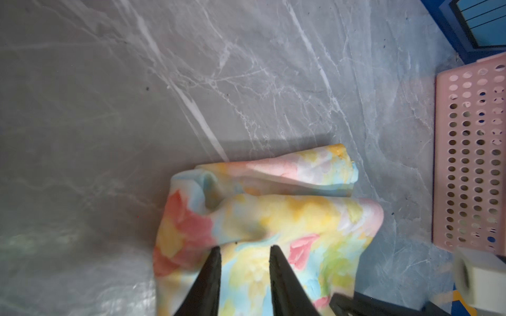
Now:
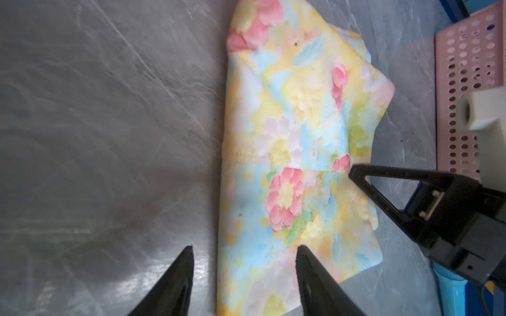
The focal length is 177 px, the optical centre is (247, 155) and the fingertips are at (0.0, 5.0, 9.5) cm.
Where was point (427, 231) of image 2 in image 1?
out of view
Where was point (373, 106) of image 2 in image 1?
[357, 238]
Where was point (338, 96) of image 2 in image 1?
[302, 254]
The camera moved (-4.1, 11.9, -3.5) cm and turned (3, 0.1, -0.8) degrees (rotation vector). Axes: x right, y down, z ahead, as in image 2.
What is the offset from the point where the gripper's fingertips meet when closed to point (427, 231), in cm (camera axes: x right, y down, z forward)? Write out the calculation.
Same point in image 1: out of view, so can't triangulate
Depth by eye ~ 15.7 cm
Right of the camera ~ 16.0 cm
Down from the camera ~ 6.3 cm
Offset = (right, down, depth) - fingertips = (16.0, 6.3, 15.7) - (0.0, 5.0, 9.5) = (16.0, 1.3, 6.2) cm
Is that point where the fingertips would close? no
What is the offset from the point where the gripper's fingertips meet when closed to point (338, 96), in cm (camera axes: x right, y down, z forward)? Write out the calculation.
Same point in image 1: (302, 254)
Lens distortion: small
With the camera's turn undone = (302, 254) rotated by (-3, -0.1, 0.8) degrees = (302, 267)
Parallax in y = 267 - 96 = 171 px
Pixels from centre = 267 - 155 = 112 px
Depth = (focal length * move down - pixels from centre * move ahead) / parallax = (177 * 11.9 - 112 * (-3.5)) / 171 = (2106.3 - (-392)) / 171 = 2498.3 / 171 = 14.6 cm
Right of the camera ~ 7.5 cm
Down from the camera ~ -4.5 cm
Offset = (right, down, depth) - fingertips = (7.5, -4.5, 14.6) - (0.0, 5.0, 9.5) = (7.5, -9.5, 5.1) cm
Is that point where the fingertips would close? no
